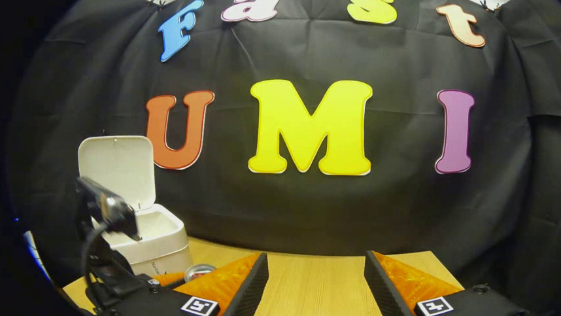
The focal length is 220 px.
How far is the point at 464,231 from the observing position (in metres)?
0.541

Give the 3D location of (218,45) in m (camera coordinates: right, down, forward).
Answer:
(-0.277, -0.515, 0.714)

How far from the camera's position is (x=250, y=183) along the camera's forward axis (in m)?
0.673

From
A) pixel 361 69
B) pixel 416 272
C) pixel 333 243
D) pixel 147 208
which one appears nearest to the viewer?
pixel 416 272

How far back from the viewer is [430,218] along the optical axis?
575mm

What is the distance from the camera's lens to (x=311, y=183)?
633mm

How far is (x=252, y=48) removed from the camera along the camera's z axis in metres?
0.664

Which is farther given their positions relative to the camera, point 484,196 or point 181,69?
point 181,69

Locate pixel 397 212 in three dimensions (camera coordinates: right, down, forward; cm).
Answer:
(38.9, 21.3, 59.7)

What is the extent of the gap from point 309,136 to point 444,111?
18.86 inches

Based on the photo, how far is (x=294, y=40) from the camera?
627 mm

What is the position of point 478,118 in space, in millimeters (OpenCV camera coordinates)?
(703, -176, 486)

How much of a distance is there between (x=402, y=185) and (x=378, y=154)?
0.477 ft

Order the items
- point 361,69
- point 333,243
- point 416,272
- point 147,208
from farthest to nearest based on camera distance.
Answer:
1. point 333,243
2. point 361,69
3. point 147,208
4. point 416,272

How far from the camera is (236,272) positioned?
0.116 metres

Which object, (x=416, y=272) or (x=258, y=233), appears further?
(x=258, y=233)

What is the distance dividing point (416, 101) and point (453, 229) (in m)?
0.585

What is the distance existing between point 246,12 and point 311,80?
1.661 feet

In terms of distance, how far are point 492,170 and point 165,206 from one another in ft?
4.412

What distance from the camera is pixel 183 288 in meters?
0.087

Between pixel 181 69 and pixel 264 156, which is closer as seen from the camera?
pixel 264 156

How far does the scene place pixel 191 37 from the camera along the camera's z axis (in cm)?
73.6

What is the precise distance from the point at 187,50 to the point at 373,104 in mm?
809
